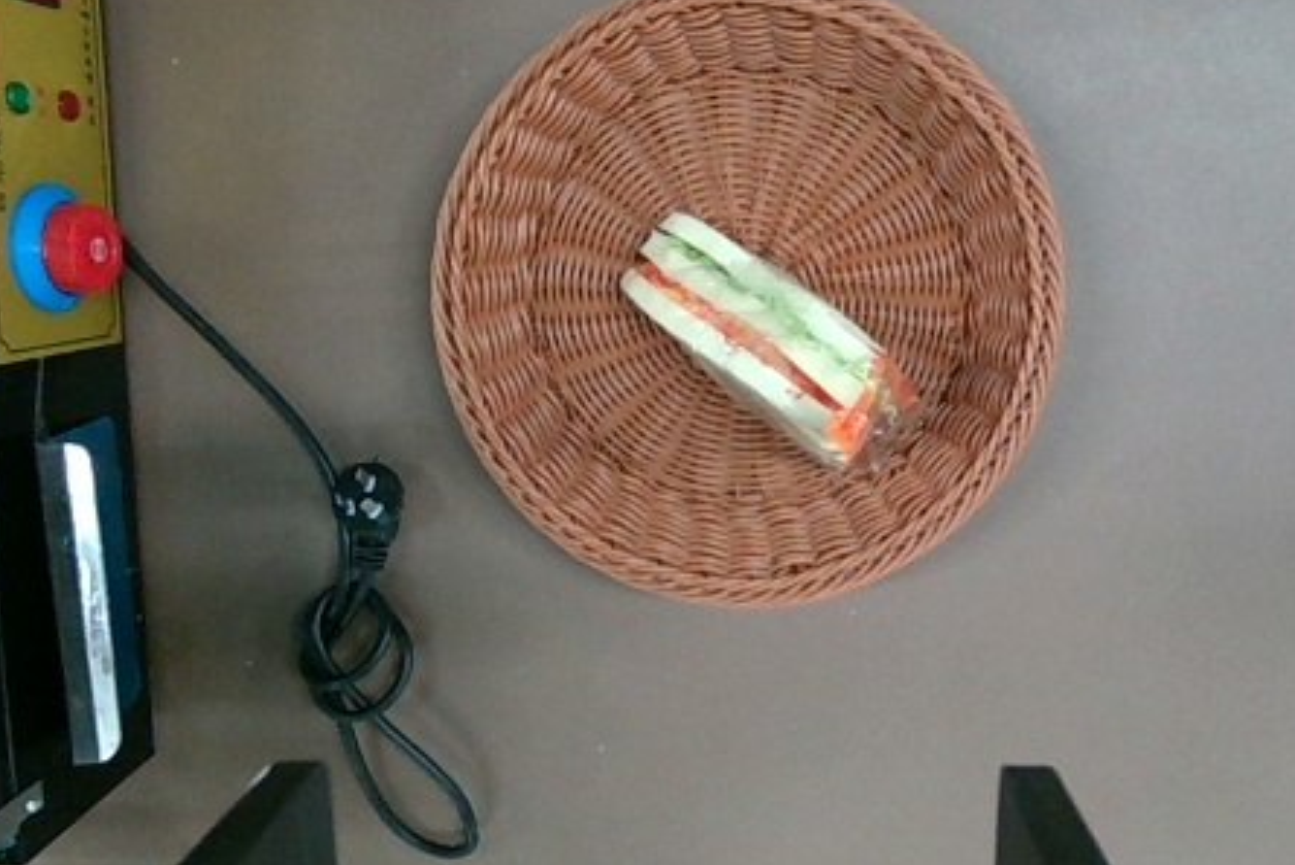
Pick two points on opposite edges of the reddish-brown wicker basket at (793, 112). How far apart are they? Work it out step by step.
Physical size ≈ 29.0 cm
Opposite edges: (432, 288), (1060, 288)
Apparent size = 1060 - 432 = 628 px
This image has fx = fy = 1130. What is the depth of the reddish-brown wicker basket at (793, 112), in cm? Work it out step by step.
Depth = focal length * physical size / apparent size = 1130 * 29.0 / 628 = 52.2 cm
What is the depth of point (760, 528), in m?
0.570
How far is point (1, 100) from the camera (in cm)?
47.4
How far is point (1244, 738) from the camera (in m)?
0.613
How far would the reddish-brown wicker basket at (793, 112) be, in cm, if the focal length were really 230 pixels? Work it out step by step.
Depth = focal length * physical size / apparent size = 230 * 29.0 / 628 = 10.6 cm
